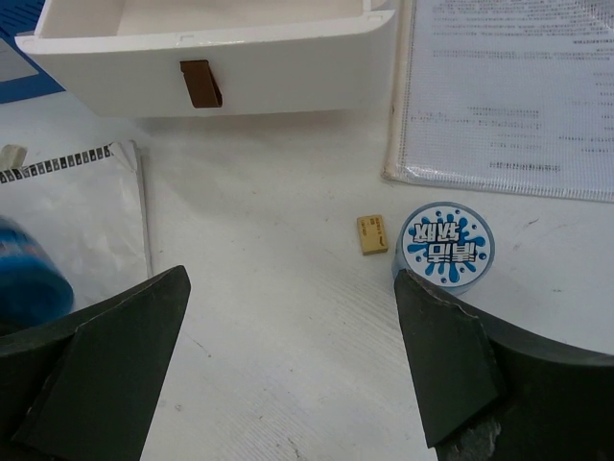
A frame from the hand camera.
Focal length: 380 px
Q: how far between point column 56, row 313 and the blue-and-white lid located at column 444, row 245
A: Close to 0.270 metres.
Q: I'm wondering how far the small tan eraser located at column 372, row 235 is from point column 579, row 37.
A: About 0.296 metres.
Q: does point column 200, row 350 sit further than 0.2 metres away from the lens
A: yes
Q: is the small tan eraser located at column 372, row 235 closer than 0.5 metres to the camera
A: yes
Q: When you look at this photo, can you tell me which of the two, point column 32, row 362 or the blue-and-white lid located at column 444, row 245, is positioned farther away from the camera that took it?
A: The blue-and-white lid located at column 444, row 245, by depth.
Q: Under 0.4 metres from the camera, point column 56, row 313?
A: yes
Q: Any idea how far point column 487, row 29 is from point column 172, row 48?
A: Just about 0.328 metres.
Q: How long would a straight line from point column 200, row 350 to point column 32, row 362 be?
A: Best guess: 0.274 metres.
